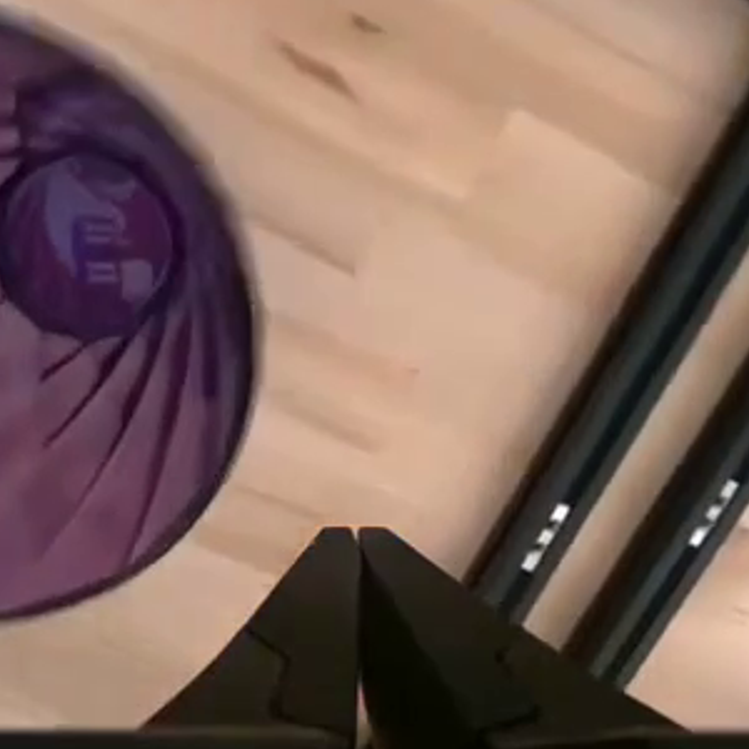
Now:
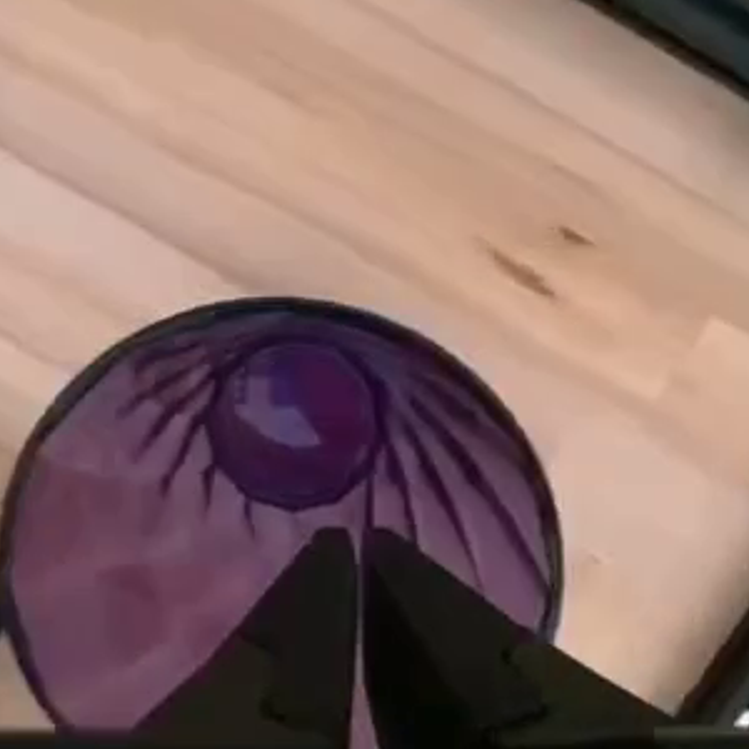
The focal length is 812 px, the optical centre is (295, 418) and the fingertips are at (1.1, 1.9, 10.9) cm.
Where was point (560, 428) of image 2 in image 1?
[367, 239]
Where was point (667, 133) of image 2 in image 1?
out of view
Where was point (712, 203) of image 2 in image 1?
out of view
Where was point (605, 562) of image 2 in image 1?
[421, 376]
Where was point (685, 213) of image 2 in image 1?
out of view
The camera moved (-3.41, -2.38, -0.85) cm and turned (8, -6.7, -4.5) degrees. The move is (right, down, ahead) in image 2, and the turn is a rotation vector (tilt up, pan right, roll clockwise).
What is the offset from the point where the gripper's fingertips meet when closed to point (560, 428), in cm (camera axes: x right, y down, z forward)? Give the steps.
Match in image 1: (367, 239)
Lens distortion: small
Corrected for the turn = (367, 239) rotated by (-8, 6.7, 4.5) degrees = (471, 363)
Shift in x = 471 − 560 = -89 px
Pixels from centre = 471 − 295 = 176 px
Depth = (focal length × move right − pixels from centre × move ahead) / shift = (812 × (-3.41) − 176 × (-0.85)) / (-89) = (-2768.92 − (-149.6)) / (-89) = -2619.32 / (-89) = 29.4 cm
Right of the camera = (x − centre x) × depth / focal length = (560 − 295) × 29.4 / 812 = 9.6 cm
Down from the camera = (y − centre y) × depth / focal length = (428 − 418) × 29.4 / 812 = 0.4 cm
Offset = (right, down, depth) − fingertips = (9.6, 0.4, 29.4) − (1.1, 1.9, 10.9) = (8.5, -1.5, 18.5) cm
If I closed now, would that point be between the fingertips? no
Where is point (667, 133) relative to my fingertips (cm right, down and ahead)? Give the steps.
Match in image 1: out of view, so can't triangulate
Depth ≈ 27.5 cm
Right of the camera ≈ 12.8 cm
Down from the camera ≈ -9.8 cm
Offset = (right, down, depth) − fingertips = (12.8, -9.8, 27.5) − (1.1, 1.9, 10.9) = (11.7, -11.7, 16.6) cm
If I closed now, would that point be between the fingertips? no
